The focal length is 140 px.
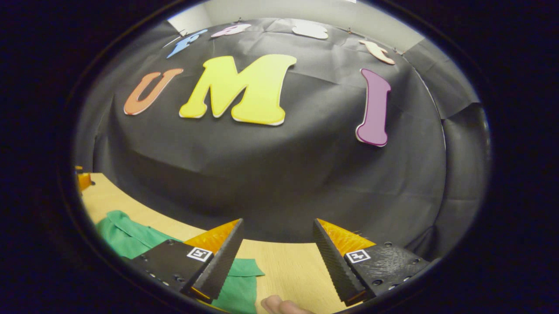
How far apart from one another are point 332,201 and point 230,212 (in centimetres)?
28.2

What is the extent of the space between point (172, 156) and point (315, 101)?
0.436 metres

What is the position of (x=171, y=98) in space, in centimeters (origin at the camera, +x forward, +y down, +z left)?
(32.4, -24.7, 38.4)

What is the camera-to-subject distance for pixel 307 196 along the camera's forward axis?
1.155ft

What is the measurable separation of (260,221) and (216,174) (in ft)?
0.612

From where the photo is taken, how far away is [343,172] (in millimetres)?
350

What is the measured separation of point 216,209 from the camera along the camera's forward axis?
1.107 ft

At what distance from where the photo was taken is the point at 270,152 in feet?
1.086

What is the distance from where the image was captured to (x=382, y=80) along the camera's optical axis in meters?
0.314

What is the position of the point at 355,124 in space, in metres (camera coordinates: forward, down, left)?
(0.339, -0.115, -0.209)

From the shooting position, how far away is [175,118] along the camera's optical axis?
0.320 meters

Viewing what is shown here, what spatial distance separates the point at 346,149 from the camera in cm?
34.4

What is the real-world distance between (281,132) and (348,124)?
186 millimetres

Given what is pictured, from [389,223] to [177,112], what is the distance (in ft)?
2.670

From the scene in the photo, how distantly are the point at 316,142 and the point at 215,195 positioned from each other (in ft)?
1.009

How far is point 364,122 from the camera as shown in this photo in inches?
13.31

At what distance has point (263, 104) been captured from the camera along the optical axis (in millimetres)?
334

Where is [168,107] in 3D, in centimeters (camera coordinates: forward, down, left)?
(32.0, -20.5, 37.9)
